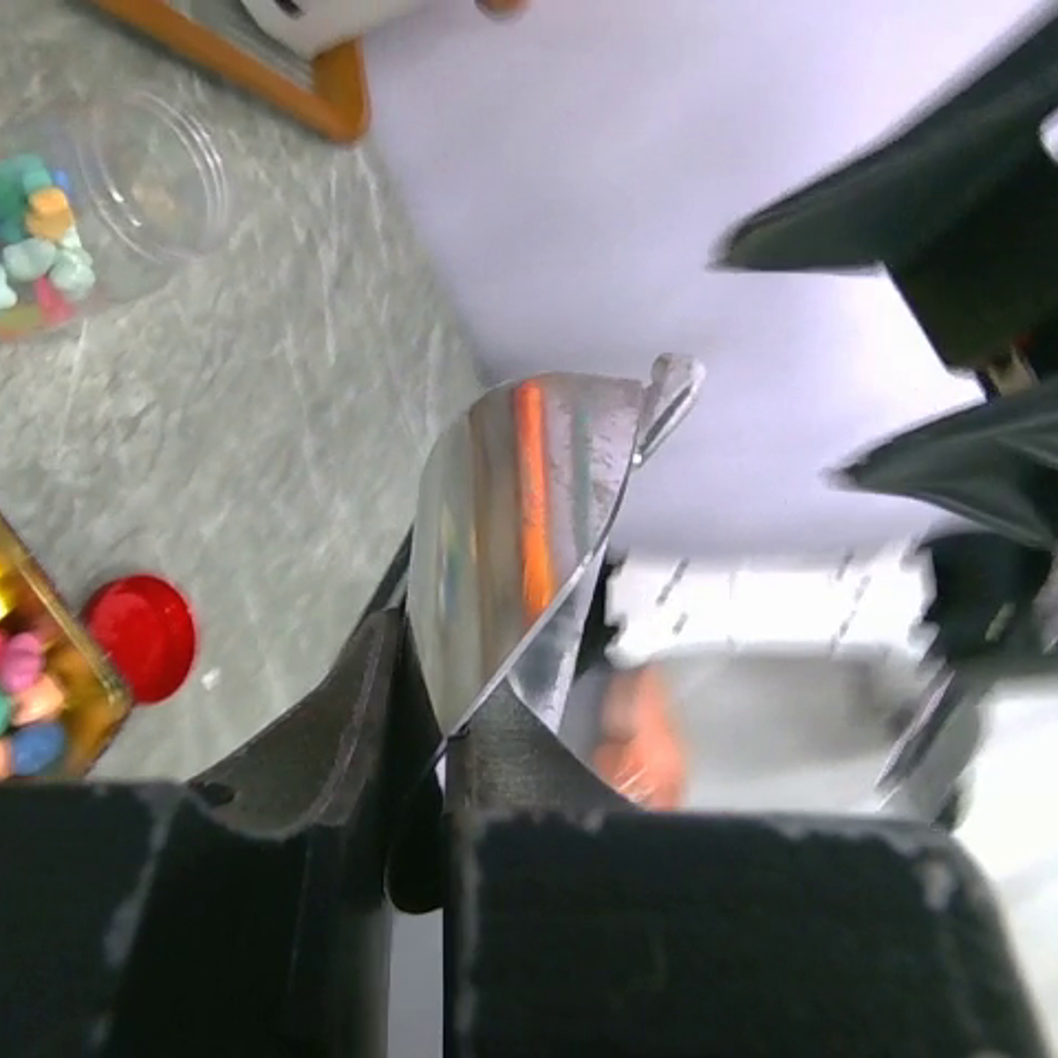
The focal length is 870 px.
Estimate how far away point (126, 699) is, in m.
0.356
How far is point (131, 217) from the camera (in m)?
0.313
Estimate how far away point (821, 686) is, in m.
0.985
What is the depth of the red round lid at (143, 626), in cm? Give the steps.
True size ~ 6.0 cm
Endpoints: (115, 583), (181, 682)
Size in the image = sqrt((181 - 115)**2 + (682 - 583)**2) = 119 px
Depth = focal length * true size / size in the image = 870 * 6.0 / 119 = 43.9 cm
